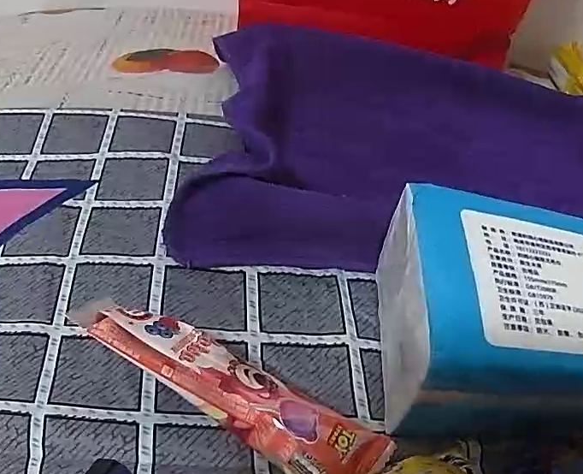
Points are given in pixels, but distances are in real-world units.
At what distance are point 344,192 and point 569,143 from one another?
0.733 feet

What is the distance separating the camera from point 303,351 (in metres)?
0.214

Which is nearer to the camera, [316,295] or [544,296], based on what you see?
[544,296]

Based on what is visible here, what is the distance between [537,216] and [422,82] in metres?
0.201

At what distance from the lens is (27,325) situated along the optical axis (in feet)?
0.665

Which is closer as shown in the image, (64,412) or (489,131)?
(64,412)

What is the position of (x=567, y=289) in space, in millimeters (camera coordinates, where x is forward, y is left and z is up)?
(181, -105, -18)

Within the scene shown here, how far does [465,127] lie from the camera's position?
0.367 m

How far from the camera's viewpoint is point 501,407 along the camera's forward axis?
172mm

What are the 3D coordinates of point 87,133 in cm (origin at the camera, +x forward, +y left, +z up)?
(29.7, 12.2, 6.5)

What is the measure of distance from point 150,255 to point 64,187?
7.2 centimetres

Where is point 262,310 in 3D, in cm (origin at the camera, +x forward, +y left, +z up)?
(22.7, 1.3, -3.2)

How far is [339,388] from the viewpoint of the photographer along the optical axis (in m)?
0.204

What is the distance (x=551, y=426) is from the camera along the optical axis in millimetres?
185

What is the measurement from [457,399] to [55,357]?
157mm

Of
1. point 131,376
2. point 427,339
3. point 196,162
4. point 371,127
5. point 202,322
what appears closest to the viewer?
point 427,339

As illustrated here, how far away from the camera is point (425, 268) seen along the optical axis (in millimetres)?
180

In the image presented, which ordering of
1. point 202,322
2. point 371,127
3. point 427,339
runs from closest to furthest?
1. point 427,339
2. point 202,322
3. point 371,127

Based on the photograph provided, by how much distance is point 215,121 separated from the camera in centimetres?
32.4

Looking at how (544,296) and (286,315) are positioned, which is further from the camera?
(286,315)

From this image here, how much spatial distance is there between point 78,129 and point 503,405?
27.3 centimetres

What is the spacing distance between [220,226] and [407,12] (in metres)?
0.253

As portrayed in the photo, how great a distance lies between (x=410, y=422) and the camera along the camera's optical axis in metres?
0.179
